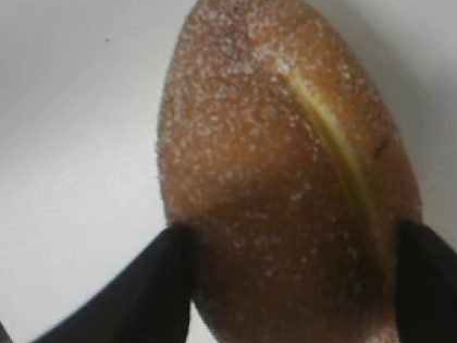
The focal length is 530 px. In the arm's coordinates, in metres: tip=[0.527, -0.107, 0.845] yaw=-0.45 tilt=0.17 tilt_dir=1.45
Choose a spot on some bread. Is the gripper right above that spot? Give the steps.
Bread: pixel (286, 184)
Spot straight below the gripper: (293, 264)
Error right in the picture: about -0.001 m
Error up in the picture: about 0.021 m
Picture right, in the arm's axes = (cos(yaw), sin(yaw)) = (cos(-0.45), sin(-0.45)) = (0.900, -0.435)
Picture up, in the arm's axes = (-sin(yaw), cos(yaw)) = (0.435, 0.900)
Move = error right * picture right + error up * picture up = -0.001 * (0.900, -0.435) + 0.021 * (0.435, 0.900) = (0.008, 0.019) m
Target = tip + move = (0.527, -0.107) + (0.008, 0.019) = (0.535, -0.088) m
Length of the move = sqrt(0.008^2 + 0.019^2) = 0.021 m
Lined up (within 0.02 m)? 0.021 >= 0.02, so no
